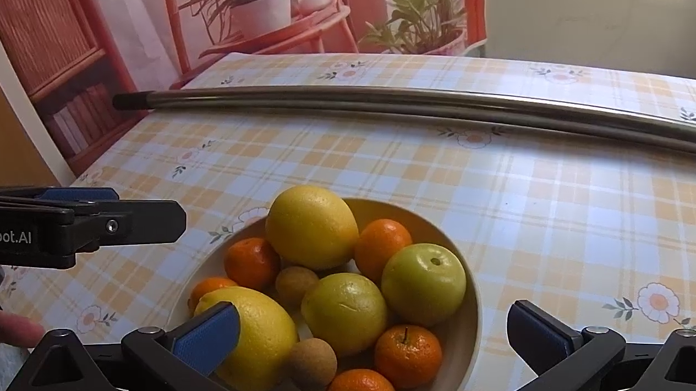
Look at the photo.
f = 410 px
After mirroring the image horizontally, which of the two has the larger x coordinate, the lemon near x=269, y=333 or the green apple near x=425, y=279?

the lemon

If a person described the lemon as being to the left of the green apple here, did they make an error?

no

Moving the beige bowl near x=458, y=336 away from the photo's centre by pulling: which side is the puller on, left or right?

right

